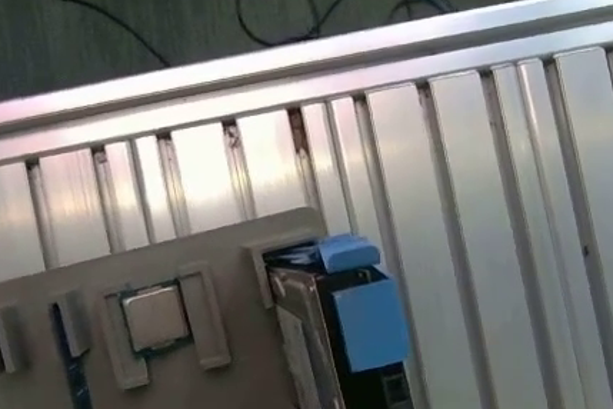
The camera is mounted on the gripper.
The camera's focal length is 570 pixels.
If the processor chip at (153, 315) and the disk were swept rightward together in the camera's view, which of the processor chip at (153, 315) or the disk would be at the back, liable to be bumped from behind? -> the processor chip
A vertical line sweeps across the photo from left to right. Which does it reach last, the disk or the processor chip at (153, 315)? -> the disk
